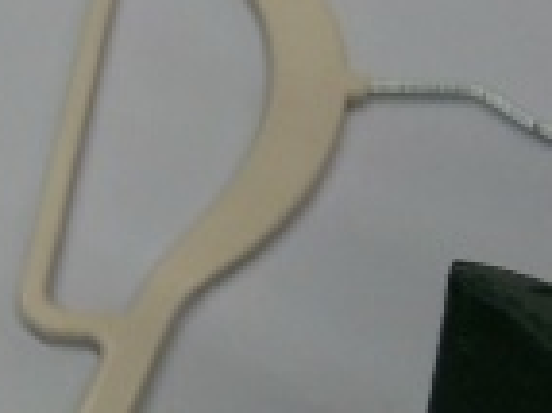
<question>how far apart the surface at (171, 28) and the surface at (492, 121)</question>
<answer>Best guess: 86 mm.</answer>
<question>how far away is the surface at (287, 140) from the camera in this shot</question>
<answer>It's 214 mm away.</answer>
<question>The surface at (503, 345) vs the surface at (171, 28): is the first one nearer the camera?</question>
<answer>yes</answer>
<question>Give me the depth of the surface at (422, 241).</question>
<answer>The surface at (422, 241) sits about 200 mm away.</answer>
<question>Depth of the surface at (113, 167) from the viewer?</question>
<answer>208 mm from the camera.</answer>
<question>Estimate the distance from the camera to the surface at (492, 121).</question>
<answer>About 222 mm from the camera.</answer>
